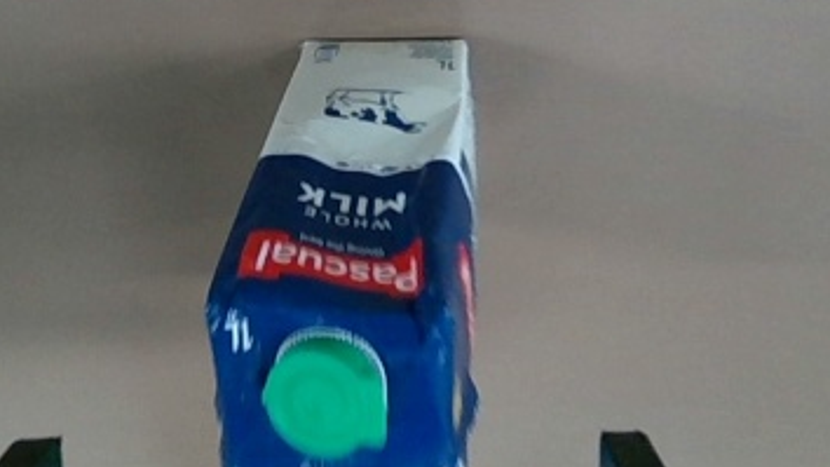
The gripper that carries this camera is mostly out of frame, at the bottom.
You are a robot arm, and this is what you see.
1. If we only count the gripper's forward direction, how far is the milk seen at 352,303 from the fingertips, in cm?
8.9 cm
